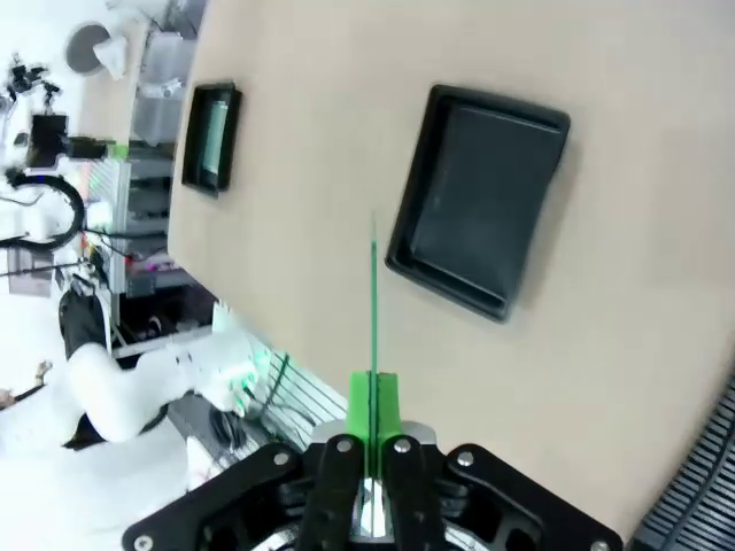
Say how far the point at [479, 25] is from the point at [422, 67]. I need it in mm. Answer in JSON. Answer: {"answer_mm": 78}
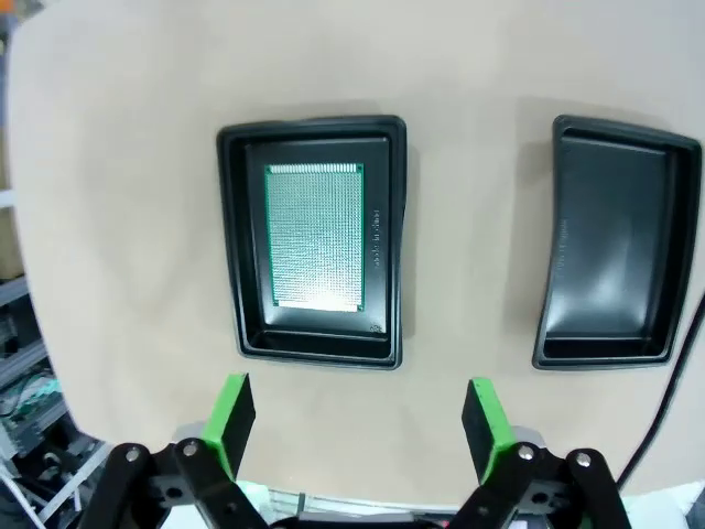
Say how far the point at [111, 320] is from the point at [455, 267]. I need it in mm. Answer in JSON. Answer: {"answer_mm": 369}
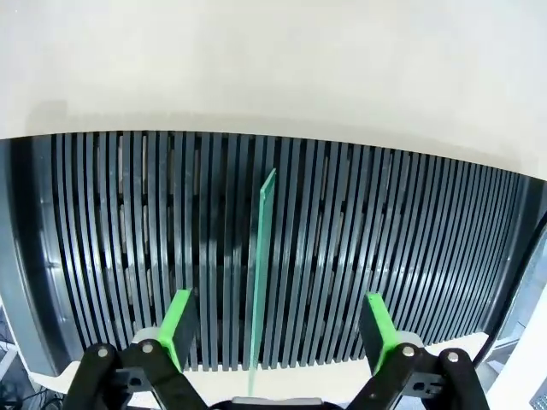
Say how far the point at [411, 114] is from the point at [367, 157]. I need it in mm. Answer in JSON. Answer: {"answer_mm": 65}
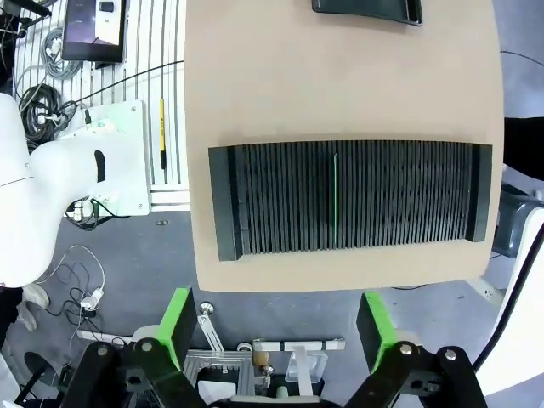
Say how far the point at [37, 38] is from the point at [331, 136]. I need it in mm. Answer in JSON. Answer: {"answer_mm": 777}
